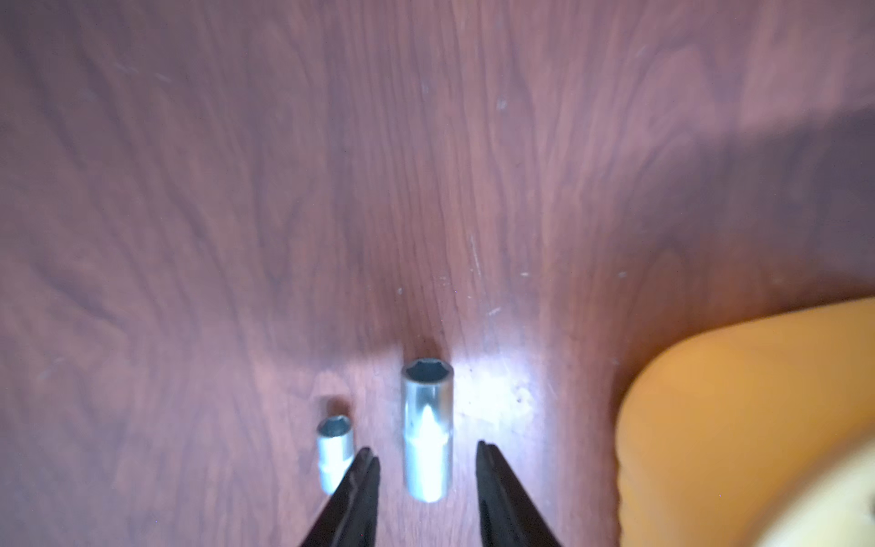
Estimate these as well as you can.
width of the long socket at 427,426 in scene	0.7 in
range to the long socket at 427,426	4.4 in
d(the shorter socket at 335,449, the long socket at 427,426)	1.5 in
